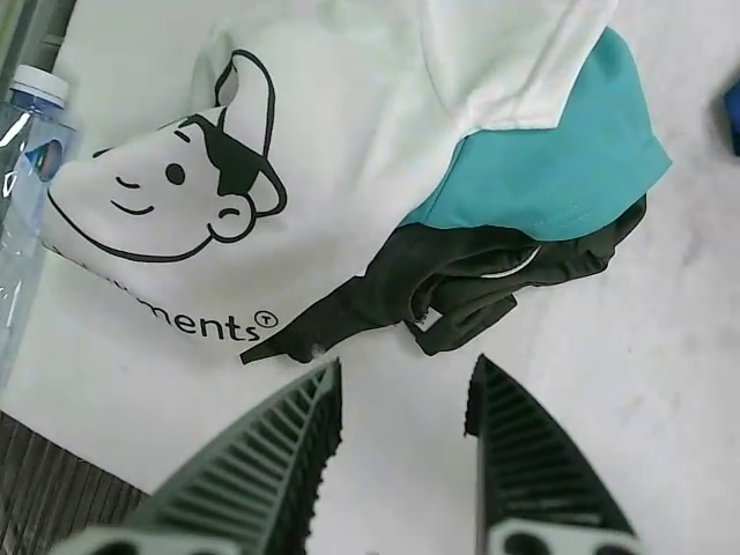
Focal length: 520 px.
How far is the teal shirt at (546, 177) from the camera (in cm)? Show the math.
Real span ≈ 5.7 cm
Edges: (510, 129), (589, 232)
Span in pixels = √((589 - 510)² + (232 - 129)²) = 130 px
Distance from the camera = focal length · real span / span in pixels = 520 · 5.7 / 130 = 22.8 cm
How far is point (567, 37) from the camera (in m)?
0.230
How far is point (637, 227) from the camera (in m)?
0.271
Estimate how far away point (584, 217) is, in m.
0.226
